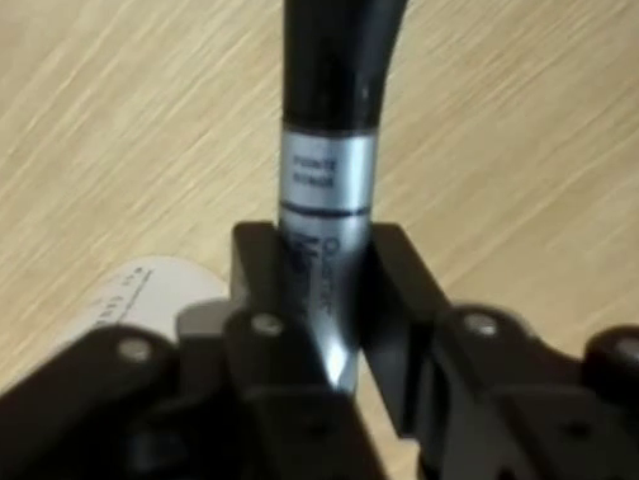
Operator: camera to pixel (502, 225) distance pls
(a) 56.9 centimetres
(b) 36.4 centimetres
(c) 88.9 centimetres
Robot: b
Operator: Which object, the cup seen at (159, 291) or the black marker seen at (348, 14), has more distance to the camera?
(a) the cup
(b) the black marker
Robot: a
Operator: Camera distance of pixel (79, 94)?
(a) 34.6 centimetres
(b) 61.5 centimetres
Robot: a
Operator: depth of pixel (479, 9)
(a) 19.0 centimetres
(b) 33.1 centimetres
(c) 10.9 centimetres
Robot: b
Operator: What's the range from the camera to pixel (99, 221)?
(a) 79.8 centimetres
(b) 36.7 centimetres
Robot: b
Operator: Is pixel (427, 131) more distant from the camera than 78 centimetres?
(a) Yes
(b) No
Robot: b
